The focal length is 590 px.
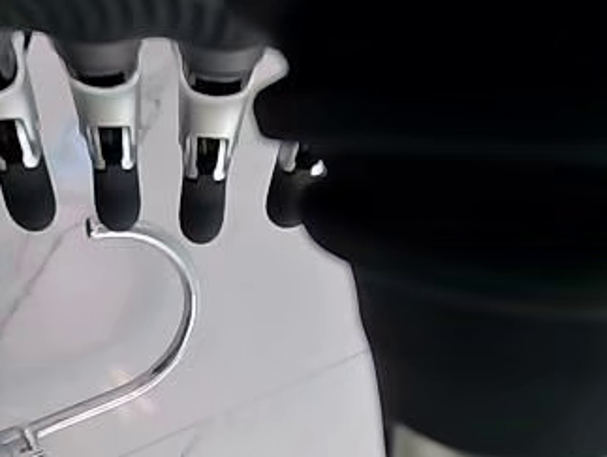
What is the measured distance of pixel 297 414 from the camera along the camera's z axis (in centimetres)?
87.6

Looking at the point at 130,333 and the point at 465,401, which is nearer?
the point at 465,401

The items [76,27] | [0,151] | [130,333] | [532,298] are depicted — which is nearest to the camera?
[532,298]

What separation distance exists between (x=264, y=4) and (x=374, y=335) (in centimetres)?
4.1

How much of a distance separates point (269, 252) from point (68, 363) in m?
0.300

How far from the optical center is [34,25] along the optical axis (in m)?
0.085

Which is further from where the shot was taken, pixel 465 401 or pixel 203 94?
pixel 203 94

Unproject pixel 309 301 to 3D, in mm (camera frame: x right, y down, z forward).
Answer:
(7, 103, 841)

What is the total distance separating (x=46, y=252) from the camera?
2.130ft

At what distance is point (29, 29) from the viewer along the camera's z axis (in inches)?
3.43

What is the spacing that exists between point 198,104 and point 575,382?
11.0 centimetres

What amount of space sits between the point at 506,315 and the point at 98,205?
0.147 metres

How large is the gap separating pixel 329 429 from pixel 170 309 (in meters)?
0.351

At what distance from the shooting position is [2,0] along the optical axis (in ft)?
0.265

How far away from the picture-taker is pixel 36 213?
0.166 metres

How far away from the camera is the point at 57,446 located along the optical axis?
0.695 metres

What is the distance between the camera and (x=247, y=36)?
0.080 meters

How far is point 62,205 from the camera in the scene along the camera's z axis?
25.60 inches

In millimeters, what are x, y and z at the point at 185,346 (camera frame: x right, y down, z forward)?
(-157, 155, 759)

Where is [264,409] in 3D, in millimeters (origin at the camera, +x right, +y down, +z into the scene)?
(-56, 265, 843)

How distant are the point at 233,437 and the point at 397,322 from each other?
81.7cm

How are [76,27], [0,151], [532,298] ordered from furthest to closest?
[0,151], [76,27], [532,298]
